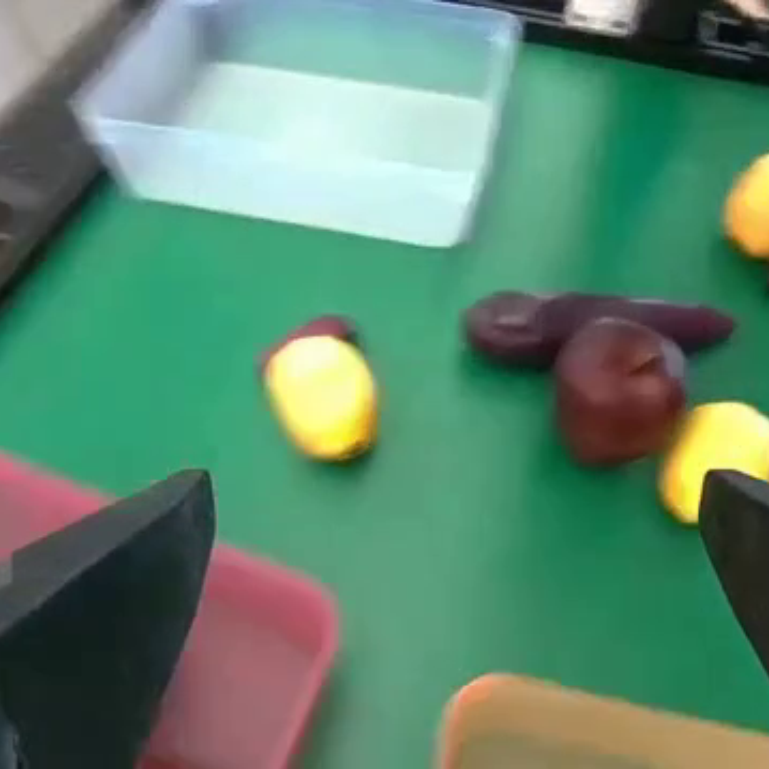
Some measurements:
gripper advance to level with the red apple at column 620, row 365:
21.4 cm
the red apple at column 620, row 365 left or right of hand:
Right
